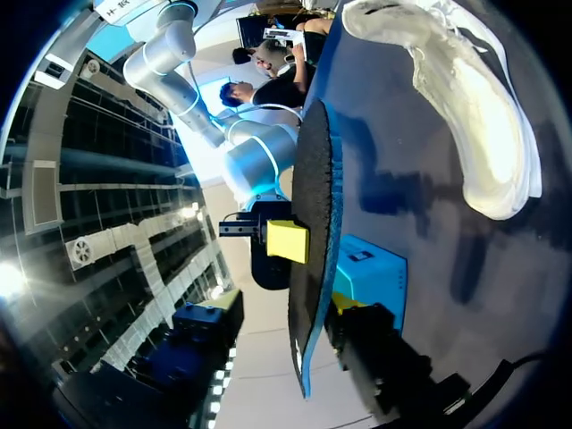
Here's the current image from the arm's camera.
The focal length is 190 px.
Question: How far apart, point to point, are the spot at (147, 123) and the spot at (172, 137)? I need it in centimetres. No need to be exact. Return JSON.
Answer: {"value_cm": 117}

Question: What distance separates the spot at (172, 137) from the camera? I need it in centimetres. No need to be exact. Return JSON.
Answer: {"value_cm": 517}

Question: If I'm looking through this camera, how far away is the spot at (161, 273)? I need it in centimetres. No need to be exact. Return JSON.
Answer: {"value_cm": 413}

Question: Give me the range from the camera to the spot at (147, 123). I need it in centimetres. No need to be exact. Return JSON.
Answer: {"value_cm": 404}

Question: How far is the spot at (231, 63) from where the picture was taken? I need it in centimetres. No need to be exact. Return JSON.
Answer: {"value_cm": 168}

Question: How far do you reckon the spot at (361, 265) is from the spot at (184, 138)? I need it in centimetres. No need to be exact. Return JSON.
Answer: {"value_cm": 194}

